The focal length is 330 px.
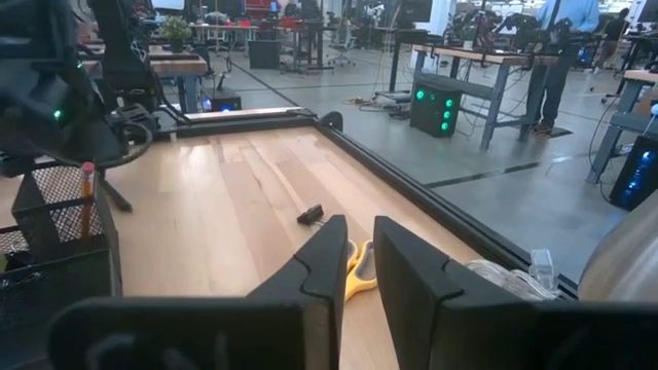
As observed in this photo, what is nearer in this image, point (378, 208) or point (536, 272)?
point (536, 272)

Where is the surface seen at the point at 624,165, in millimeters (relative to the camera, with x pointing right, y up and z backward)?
(2113, 126, -2366)

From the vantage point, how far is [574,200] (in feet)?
7.727

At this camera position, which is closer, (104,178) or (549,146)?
(104,178)

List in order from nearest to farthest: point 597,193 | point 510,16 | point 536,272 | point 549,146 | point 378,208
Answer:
point 536,272 < point 378,208 < point 597,193 < point 510,16 < point 549,146

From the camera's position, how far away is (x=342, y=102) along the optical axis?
13.115 feet

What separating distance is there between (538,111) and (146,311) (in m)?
4.130

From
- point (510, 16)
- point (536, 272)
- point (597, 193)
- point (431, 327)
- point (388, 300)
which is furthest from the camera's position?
point (510, 16)

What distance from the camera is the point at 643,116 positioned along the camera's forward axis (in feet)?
7.605

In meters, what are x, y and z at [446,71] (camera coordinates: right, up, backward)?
(1.361, 1.281, -3.822)

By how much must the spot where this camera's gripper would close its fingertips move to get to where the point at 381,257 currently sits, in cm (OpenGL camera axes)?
(0.5, -0.2, 1.4)

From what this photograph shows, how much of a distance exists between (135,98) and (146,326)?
27.87 inches

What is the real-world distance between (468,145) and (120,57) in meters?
3.228

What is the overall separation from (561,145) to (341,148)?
3.595 metres

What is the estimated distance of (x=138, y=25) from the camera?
614 millimetres

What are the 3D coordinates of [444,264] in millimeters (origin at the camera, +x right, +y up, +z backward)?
(26, -18, -74)

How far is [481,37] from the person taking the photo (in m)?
2.971

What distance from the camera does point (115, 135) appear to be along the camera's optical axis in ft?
1.434

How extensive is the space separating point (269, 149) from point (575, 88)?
17.864 feet

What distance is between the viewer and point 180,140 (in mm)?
695

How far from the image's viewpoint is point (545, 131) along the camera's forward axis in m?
3.579

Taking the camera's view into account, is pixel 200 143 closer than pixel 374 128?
Yes

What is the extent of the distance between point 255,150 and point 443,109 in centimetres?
300.7

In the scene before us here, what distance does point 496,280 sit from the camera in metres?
0.315

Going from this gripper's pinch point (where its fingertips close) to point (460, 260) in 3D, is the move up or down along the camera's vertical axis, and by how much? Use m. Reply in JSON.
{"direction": "down", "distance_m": 0.067}

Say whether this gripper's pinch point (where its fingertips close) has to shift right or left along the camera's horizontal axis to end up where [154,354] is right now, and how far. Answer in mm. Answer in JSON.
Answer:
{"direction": "left", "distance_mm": 30}

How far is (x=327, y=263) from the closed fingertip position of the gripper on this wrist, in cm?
3.7
